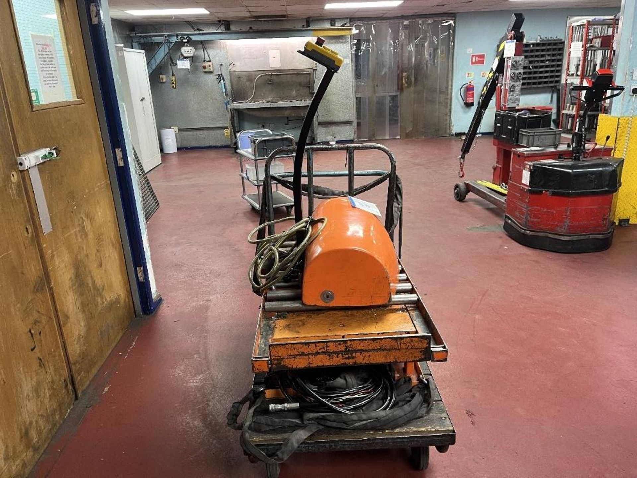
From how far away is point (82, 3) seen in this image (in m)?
2.60

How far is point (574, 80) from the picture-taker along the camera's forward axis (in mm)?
8766

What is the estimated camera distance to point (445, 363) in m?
2.57

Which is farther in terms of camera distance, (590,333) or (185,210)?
(185,210)

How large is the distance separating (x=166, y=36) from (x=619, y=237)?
9088 mm

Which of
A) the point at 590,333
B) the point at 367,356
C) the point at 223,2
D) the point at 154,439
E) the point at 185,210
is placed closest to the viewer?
the point at 367,356

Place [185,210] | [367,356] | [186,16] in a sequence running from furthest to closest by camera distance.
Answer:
[186,16] > [185,210] > [367,356]

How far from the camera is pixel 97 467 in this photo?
6.47ft

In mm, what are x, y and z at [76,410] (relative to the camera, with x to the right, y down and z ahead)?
(-1220, 864, 2322)

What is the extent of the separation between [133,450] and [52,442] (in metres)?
0.40

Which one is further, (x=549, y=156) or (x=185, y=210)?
(x=185, y=210)

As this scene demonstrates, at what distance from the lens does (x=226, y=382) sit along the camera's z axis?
2.51 metres

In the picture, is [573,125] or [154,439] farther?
[573,125]

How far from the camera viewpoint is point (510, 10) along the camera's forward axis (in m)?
10.1

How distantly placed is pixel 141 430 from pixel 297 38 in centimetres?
949

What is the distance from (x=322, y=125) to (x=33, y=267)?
9.10 m

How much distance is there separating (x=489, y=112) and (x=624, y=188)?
686cm

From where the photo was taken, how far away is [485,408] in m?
2.22

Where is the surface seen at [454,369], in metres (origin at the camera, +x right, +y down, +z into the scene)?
(0.74, 0.71, 2.51)

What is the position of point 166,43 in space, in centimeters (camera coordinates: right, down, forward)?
(-324, -416, 980)

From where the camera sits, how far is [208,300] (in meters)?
3.45

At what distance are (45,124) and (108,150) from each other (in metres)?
0.65

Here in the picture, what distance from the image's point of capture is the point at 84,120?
2605 mm
